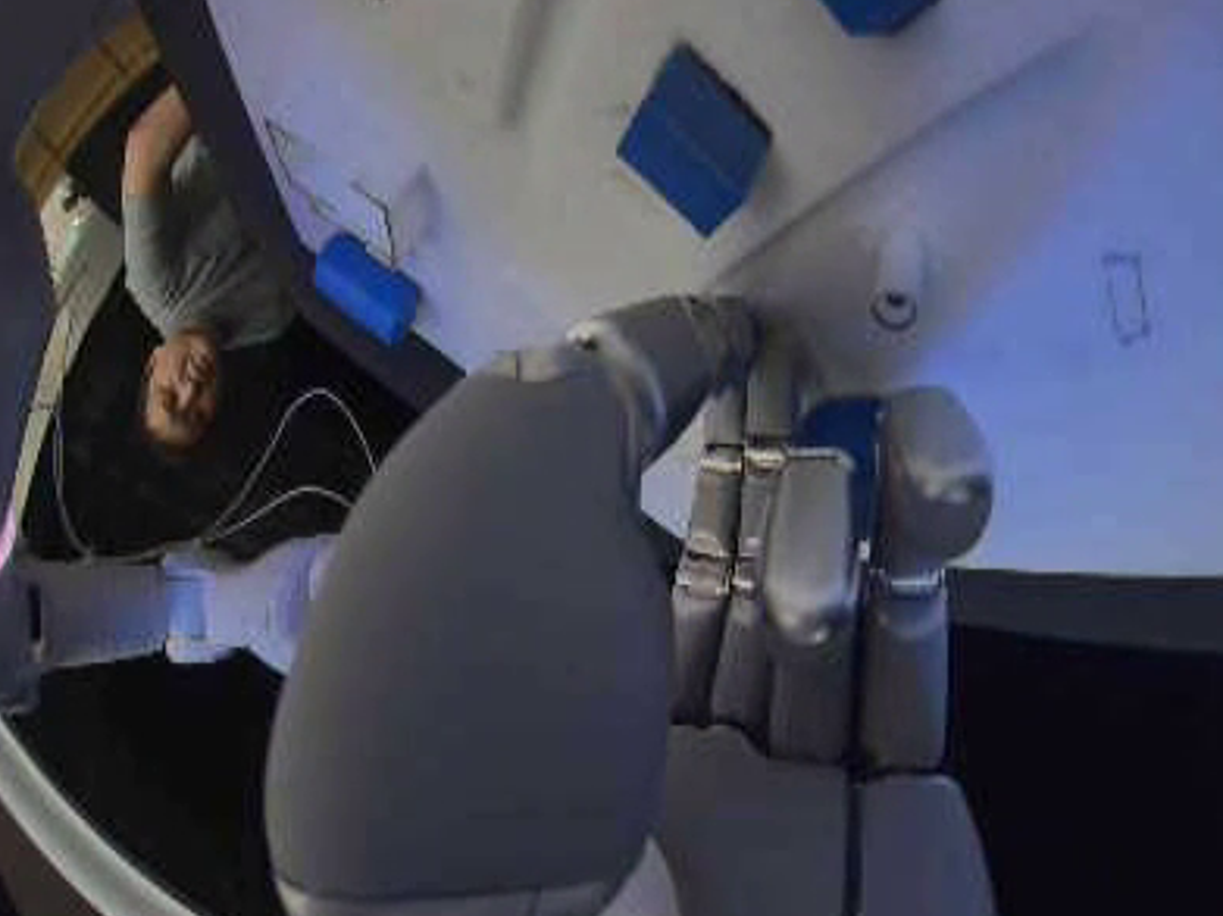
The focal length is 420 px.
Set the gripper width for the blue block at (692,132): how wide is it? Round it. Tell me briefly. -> In reality, the blue block at (692,132) is 2 centimeters wide.
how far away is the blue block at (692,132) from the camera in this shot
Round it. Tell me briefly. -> The blue block at (692,132) appears at a camera distance of 6 centimeters.
